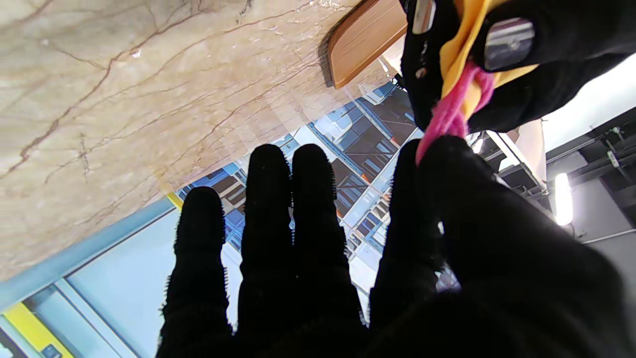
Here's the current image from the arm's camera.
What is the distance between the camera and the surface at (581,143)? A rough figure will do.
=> Around 407 cm.
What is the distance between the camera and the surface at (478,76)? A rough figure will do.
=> Around 9 cm.
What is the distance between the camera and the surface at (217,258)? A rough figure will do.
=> Around 11 cm.
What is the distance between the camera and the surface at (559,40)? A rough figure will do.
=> Around 8 cm.
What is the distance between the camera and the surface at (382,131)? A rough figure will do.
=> Around 84 cm.
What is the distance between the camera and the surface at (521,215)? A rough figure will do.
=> Around 6 cm.
